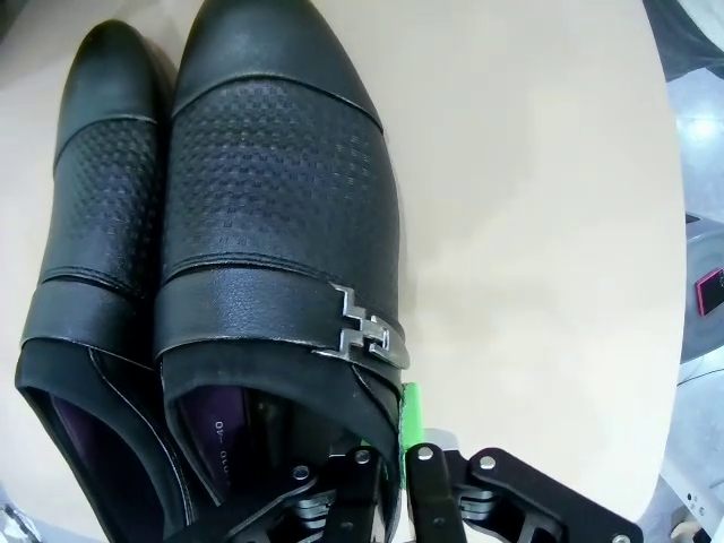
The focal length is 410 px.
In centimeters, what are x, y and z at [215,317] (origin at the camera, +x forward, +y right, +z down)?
(9.9, -3.7, 0.9)

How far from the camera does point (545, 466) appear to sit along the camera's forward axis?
20.5 cm

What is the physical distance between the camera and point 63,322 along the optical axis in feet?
0.371

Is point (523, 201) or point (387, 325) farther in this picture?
point (523, 201)

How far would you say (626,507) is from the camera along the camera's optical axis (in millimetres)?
208

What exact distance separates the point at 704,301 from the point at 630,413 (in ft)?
2.263

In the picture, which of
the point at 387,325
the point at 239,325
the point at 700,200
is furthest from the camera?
the point at 700,200

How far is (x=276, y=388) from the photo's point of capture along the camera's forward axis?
97mm

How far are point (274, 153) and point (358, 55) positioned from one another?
0.083 m

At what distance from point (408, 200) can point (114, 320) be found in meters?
0.133

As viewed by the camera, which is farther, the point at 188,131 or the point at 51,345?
the point at 188,131

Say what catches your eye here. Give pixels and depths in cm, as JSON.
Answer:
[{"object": "metal buckle", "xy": [368, 332], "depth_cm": 11.4}, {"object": "gripped shoe", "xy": [282, 227], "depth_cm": 12.2}]

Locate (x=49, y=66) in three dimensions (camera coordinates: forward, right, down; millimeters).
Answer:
(186, -205, -142)

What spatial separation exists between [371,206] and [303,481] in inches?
3.59

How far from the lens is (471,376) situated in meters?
0.198

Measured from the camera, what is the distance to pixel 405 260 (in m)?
0.191

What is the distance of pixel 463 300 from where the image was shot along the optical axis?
191mm

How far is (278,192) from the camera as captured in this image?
0.125m
